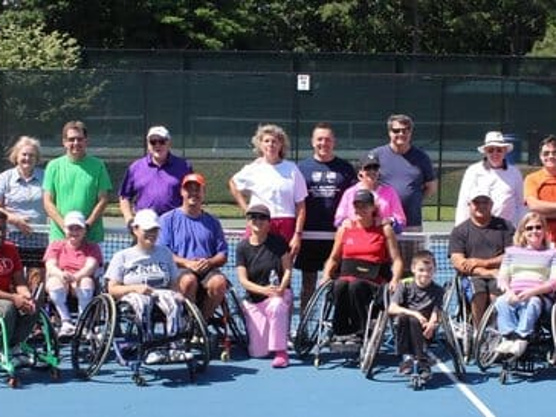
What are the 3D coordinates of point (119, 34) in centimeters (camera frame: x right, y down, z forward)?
(-449, -495, 3537)

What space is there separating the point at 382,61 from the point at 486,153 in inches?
844

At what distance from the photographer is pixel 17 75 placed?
65.2ft

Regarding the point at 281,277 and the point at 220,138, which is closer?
the point at 281,277

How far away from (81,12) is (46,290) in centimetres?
2766

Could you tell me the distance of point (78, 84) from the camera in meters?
20.5

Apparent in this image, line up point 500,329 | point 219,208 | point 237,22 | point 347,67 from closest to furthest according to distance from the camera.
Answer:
1. point 500,329
2. point 219,208
3. point 347,67
4. point 237,22

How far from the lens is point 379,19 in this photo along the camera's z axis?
39.9 m

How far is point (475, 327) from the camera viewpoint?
800 centimetres

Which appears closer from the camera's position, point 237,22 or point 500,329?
point 500,329

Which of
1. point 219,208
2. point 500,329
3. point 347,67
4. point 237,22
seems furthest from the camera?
point 237,22

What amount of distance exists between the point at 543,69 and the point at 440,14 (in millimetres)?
10709

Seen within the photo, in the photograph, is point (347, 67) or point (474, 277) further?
point (347, 67)

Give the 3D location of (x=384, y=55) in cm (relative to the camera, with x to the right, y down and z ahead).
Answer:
(251, -361, 2937)

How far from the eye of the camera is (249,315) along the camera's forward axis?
26.6 feet

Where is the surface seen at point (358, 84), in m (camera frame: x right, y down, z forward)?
(1.41, -2.18, 21.89)

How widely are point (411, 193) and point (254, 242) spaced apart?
1.20 metres

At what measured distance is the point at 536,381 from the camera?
7598mm

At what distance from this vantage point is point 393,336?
8094 millimetres

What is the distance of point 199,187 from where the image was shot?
814 cm

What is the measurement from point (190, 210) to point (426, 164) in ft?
5.64

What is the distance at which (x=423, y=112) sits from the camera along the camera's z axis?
2162 cm

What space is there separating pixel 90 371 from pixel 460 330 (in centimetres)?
242
